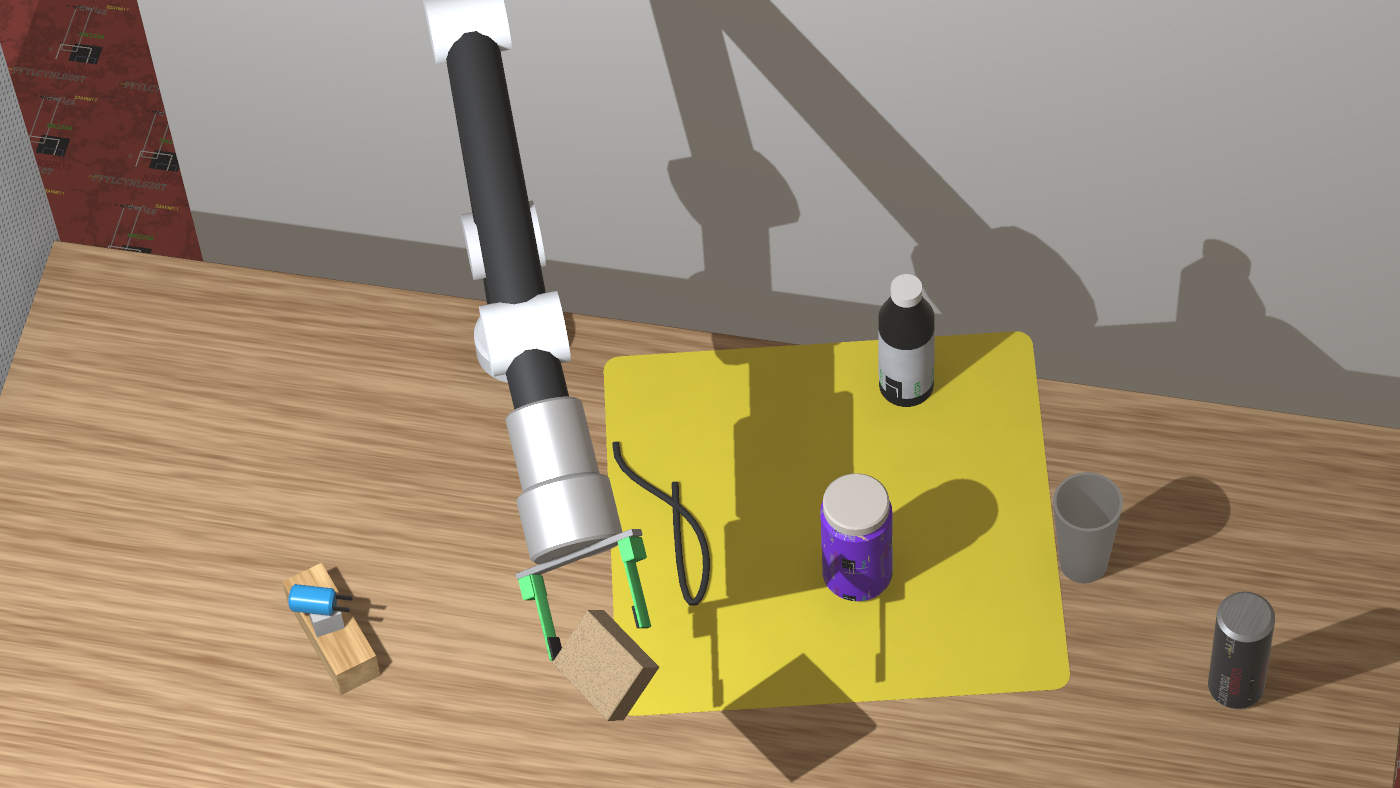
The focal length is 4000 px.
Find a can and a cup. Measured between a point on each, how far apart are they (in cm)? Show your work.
Can: at (1241, 650), depth ≈ 364.3 cm
Cup: at (1086, 524), depth ≈ 381.7 cm
Offset across the image ≈ 16.5 cm
Depth offset = 381.7 - 364.3 = 17.4 cm
Distance = √(offset across the image² + depth offset²) = √(16.5² + 17.4²) = 24.0 cm
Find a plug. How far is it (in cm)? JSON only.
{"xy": [315, 600], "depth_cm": 374.3}
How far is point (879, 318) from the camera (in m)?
3.854
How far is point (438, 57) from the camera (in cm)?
363.6
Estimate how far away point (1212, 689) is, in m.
3.733
